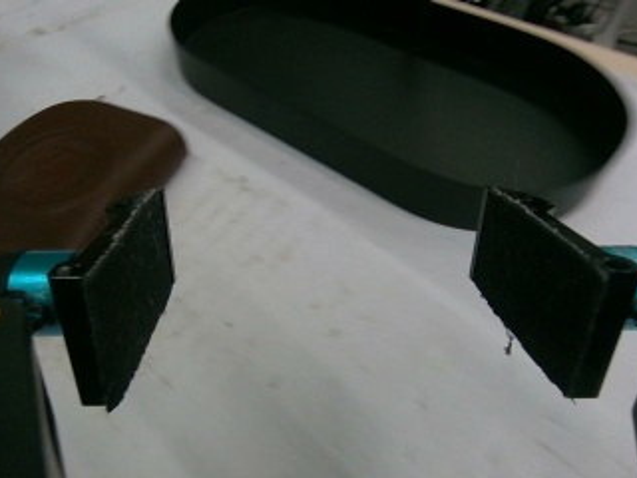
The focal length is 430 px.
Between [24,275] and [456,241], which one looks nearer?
[24,275]

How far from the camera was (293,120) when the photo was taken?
23.5 centimetres

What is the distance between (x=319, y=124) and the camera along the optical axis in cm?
22.3

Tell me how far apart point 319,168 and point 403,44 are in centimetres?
14.3

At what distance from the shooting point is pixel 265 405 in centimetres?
16.1

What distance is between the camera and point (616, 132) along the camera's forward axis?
0.776ft

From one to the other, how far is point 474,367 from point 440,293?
0.03 metres

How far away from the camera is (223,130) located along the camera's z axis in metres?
0.26

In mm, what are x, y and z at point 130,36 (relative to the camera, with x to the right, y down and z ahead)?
(-149, -160, 330)

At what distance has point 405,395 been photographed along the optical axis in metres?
0.17

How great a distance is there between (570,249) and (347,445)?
0.11 meters

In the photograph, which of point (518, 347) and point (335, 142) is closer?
point (518, 347)

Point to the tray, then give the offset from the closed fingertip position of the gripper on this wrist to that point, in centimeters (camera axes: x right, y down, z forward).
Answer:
[405, 102], offset (5.4, -9.6, 16.8)

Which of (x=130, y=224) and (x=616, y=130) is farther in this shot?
(x=616, y=130)

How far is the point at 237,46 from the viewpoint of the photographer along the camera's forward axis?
318mm

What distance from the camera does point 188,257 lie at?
0.20 metres

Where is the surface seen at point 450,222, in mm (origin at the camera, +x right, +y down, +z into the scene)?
(64, -8, 217)

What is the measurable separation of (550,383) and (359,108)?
184 millimetres
